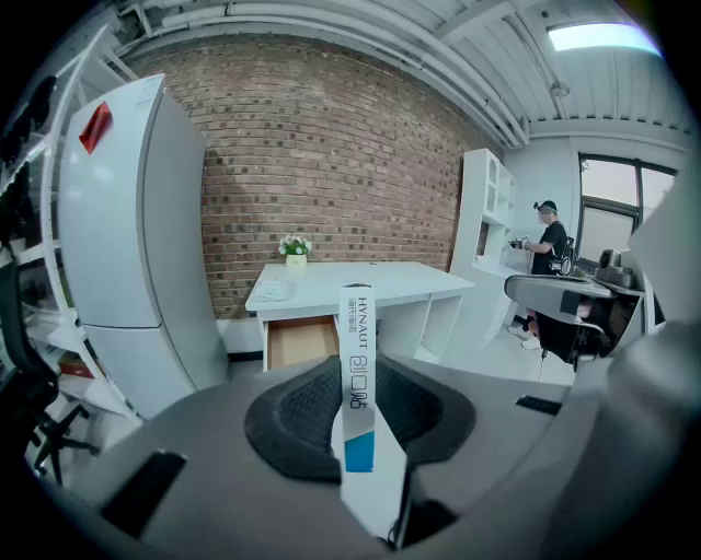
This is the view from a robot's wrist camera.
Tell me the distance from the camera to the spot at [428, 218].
About 1.348 m

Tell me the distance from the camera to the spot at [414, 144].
About 1.063 m

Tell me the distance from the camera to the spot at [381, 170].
About 1.044 m

